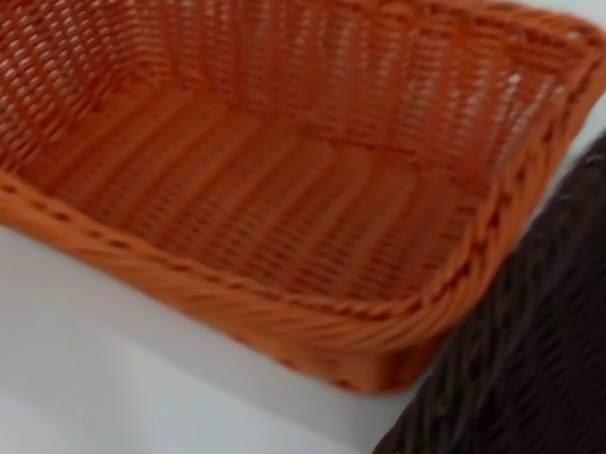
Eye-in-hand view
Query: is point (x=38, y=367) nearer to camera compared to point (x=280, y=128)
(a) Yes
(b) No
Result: (a) Yes
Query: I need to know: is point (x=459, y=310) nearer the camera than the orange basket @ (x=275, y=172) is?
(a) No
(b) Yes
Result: (b) Yes
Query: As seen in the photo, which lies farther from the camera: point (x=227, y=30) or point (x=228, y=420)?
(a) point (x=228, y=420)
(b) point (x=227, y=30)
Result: (b) point (x=227, y=30)
